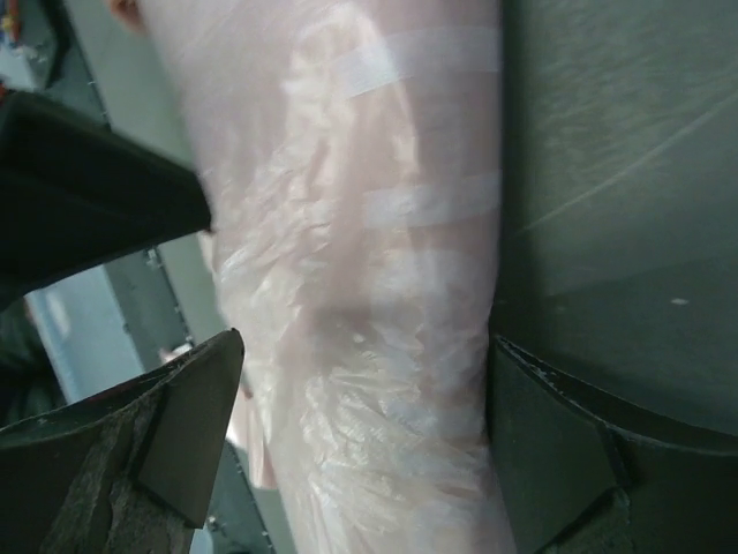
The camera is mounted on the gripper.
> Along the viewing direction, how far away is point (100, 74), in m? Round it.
0.31
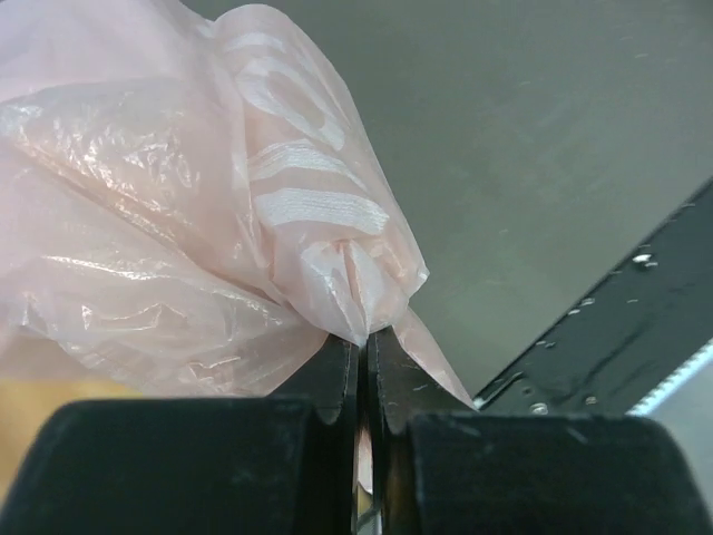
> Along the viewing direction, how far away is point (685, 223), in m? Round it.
0.42
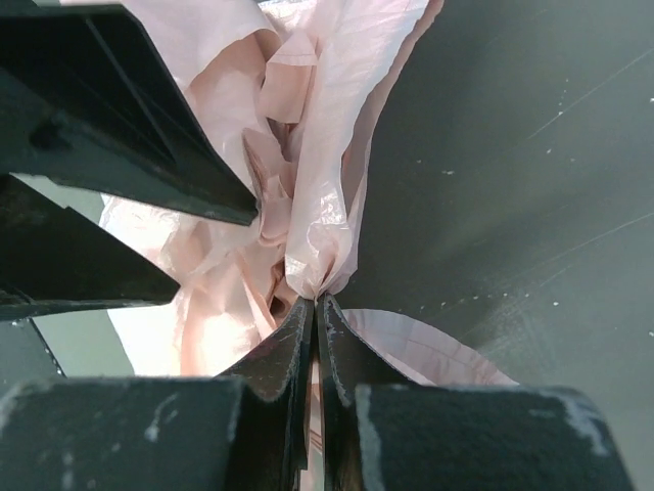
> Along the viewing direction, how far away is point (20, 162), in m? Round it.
0.09
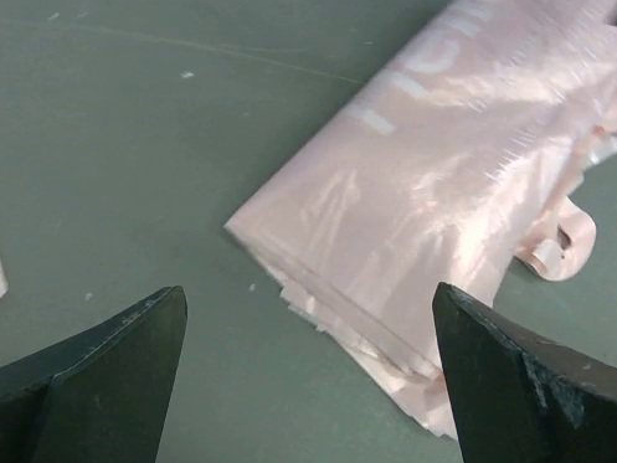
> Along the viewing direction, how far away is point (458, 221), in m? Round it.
0.30
